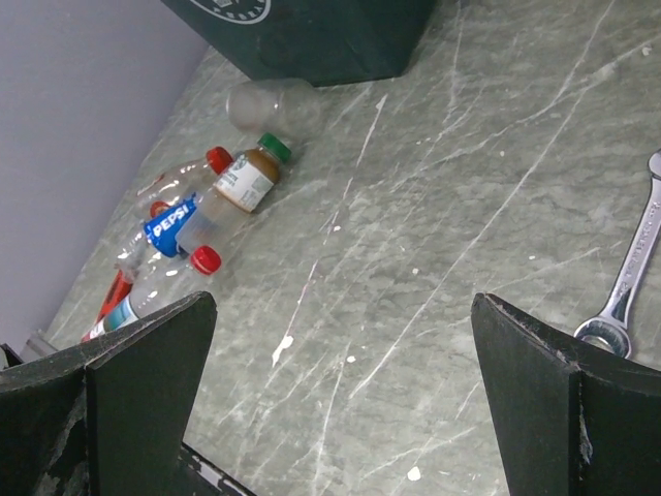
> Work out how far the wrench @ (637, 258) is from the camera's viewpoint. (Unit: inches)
11 inches.
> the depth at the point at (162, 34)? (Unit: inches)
33 inches.
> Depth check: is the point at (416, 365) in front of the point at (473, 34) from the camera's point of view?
Yes.
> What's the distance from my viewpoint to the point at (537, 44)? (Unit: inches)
17 inches.
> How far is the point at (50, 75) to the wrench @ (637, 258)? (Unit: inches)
33 inches.
